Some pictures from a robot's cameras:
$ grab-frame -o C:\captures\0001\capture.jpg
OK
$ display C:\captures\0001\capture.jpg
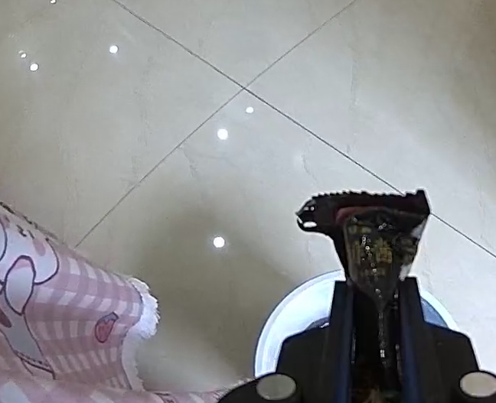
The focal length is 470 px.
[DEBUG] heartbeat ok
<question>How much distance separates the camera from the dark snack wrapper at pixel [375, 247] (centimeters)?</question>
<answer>11.2 cm</answer>
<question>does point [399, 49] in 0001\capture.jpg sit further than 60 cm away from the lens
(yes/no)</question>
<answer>yes</answer>
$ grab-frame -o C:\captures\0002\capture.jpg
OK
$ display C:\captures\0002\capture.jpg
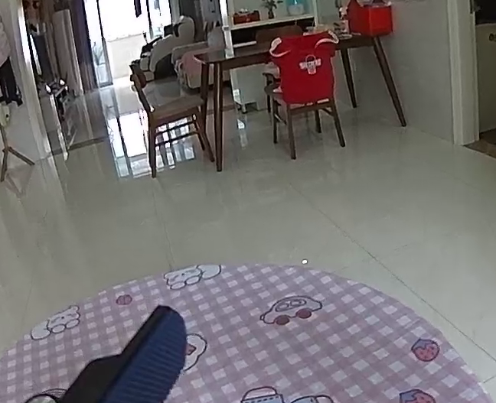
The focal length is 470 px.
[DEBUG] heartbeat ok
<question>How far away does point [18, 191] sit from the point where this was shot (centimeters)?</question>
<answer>354.8 cm</answer>
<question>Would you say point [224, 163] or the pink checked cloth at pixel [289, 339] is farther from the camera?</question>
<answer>point [224, 163]</answer>
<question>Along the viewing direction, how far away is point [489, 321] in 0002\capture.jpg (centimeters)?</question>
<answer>131.1 cm</answer>
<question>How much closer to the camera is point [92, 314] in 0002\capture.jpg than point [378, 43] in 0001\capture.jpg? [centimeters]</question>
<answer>49.2 cm</answer>
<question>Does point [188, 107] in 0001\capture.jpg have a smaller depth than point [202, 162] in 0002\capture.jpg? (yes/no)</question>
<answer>yes</answer>
